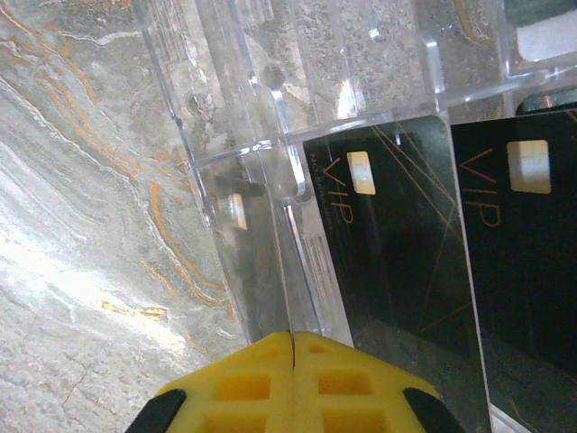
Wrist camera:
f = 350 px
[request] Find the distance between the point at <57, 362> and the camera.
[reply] Looks like 5.3 inches.
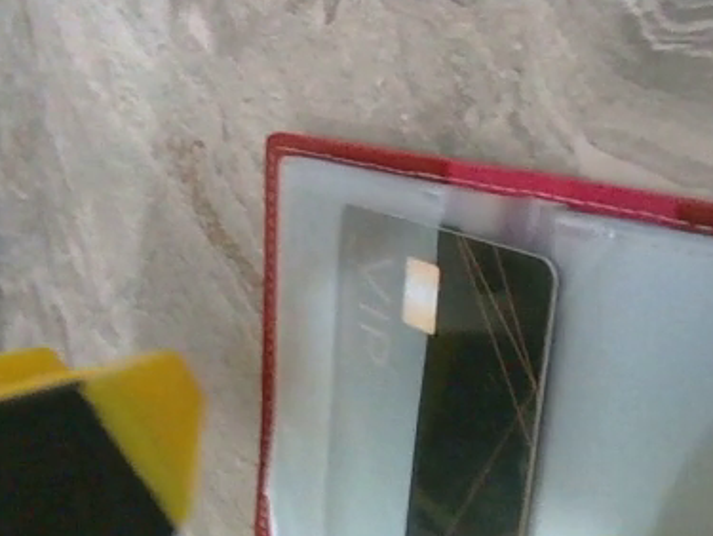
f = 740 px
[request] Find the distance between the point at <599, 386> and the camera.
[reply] Looks like 3.8 inches.
